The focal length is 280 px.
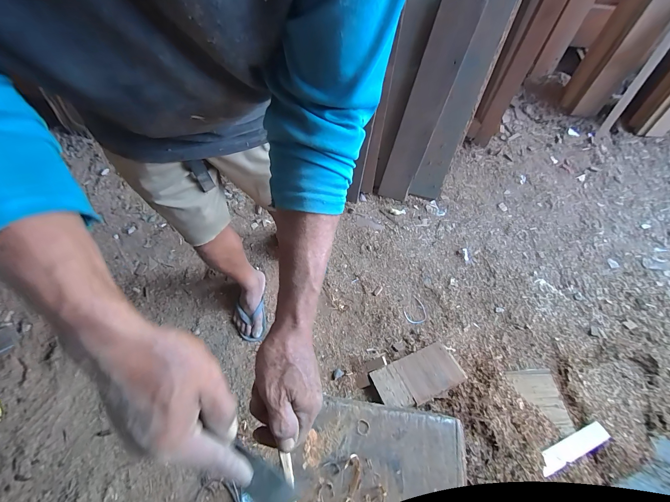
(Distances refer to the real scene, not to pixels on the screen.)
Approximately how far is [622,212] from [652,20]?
80.9 centimetres

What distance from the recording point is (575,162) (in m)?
1.379

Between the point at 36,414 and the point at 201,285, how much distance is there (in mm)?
583

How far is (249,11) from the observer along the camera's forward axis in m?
0.199

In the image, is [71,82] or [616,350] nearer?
[71,82]

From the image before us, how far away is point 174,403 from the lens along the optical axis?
0.202 metres

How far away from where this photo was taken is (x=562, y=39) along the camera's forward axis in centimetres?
150.4

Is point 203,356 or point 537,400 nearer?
point 203,356

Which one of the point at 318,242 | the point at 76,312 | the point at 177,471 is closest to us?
the point at 76,312

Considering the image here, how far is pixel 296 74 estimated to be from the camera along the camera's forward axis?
246 millimetres

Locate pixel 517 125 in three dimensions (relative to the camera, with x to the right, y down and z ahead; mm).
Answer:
(935, -644, 1451)

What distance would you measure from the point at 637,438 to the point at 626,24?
5.456 feet

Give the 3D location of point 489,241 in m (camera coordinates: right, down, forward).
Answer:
(0.649, -0.038, 1.188)

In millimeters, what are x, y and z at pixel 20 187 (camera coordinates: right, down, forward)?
(-223, -45, 200)

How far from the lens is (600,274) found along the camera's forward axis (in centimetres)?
113.9

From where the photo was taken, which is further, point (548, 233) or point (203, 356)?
point (548, 233)

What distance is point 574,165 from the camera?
1369 mm

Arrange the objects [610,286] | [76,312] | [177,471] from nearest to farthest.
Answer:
[76,312] < [177,471] < [610,286]

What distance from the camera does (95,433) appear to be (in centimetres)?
85.5

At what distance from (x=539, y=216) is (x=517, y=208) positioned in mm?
95

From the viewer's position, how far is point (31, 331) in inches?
38.15

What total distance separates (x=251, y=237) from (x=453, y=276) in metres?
0.828

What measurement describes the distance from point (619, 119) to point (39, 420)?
8.831ft
